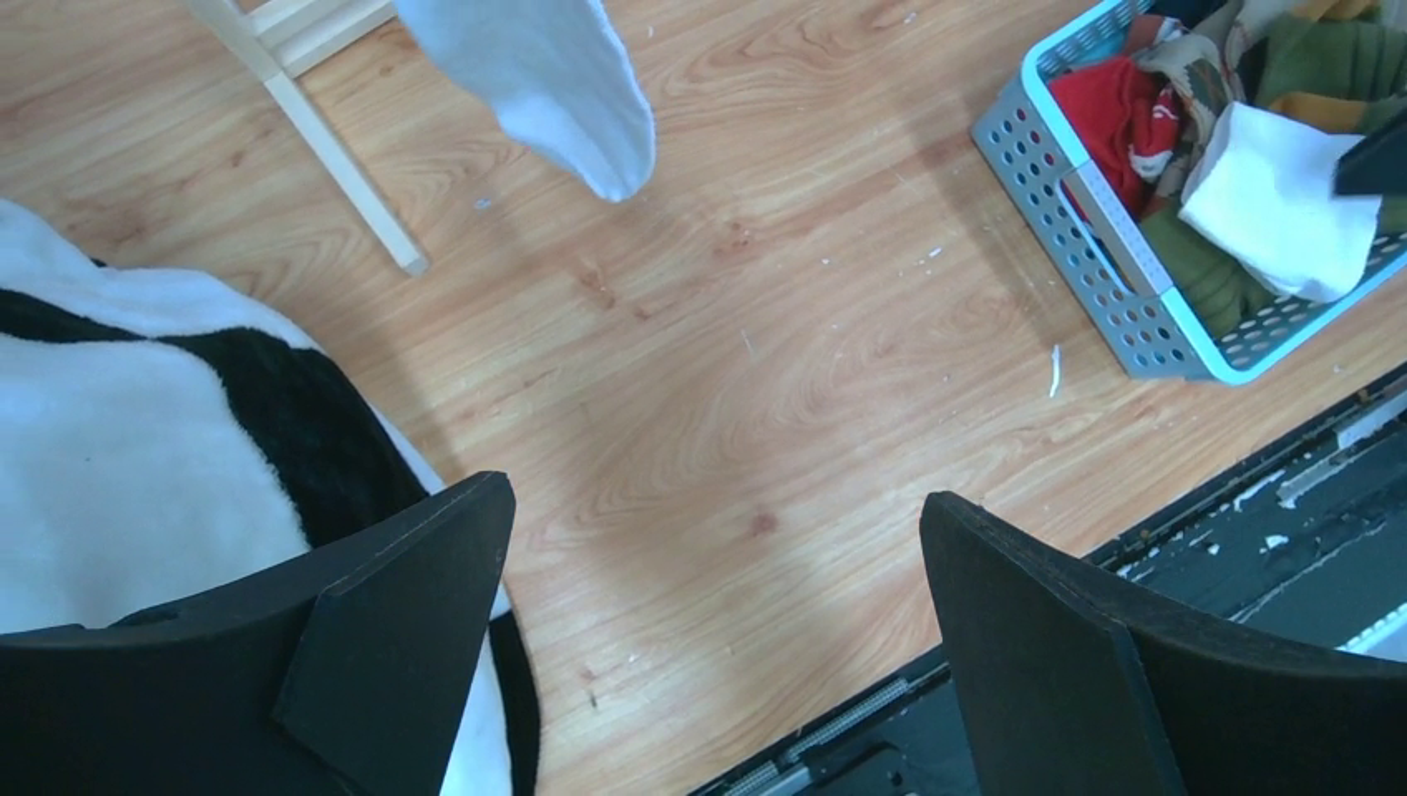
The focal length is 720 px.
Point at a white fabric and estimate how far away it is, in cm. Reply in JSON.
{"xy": [1263, 208], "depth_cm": 37.6}
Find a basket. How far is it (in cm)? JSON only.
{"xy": [1165, 347], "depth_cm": 40.3}
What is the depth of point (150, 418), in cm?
19.5
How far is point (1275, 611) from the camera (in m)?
0.46
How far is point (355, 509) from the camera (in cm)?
26.9
